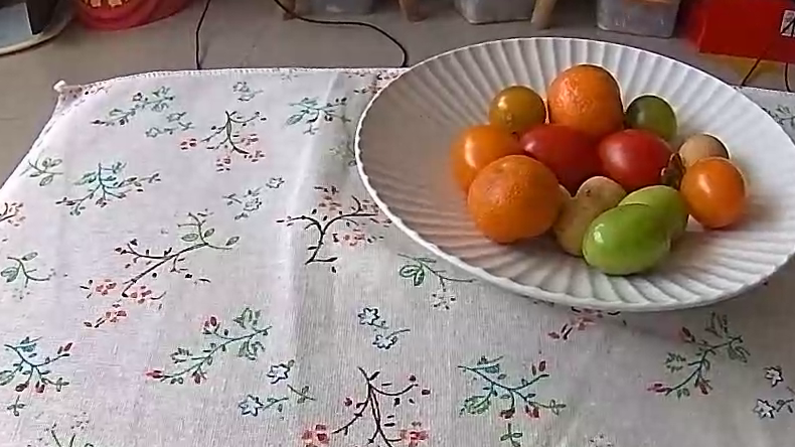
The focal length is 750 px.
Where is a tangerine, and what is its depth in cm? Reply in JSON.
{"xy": [515, 199], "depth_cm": 28.3}
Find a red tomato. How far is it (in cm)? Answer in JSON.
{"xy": [566, 145], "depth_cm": 32.9}
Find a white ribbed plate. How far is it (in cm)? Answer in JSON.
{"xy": [410, 127], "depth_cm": 34.7}
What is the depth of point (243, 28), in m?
1.202
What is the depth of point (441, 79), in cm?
37.2
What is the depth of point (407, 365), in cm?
28.8
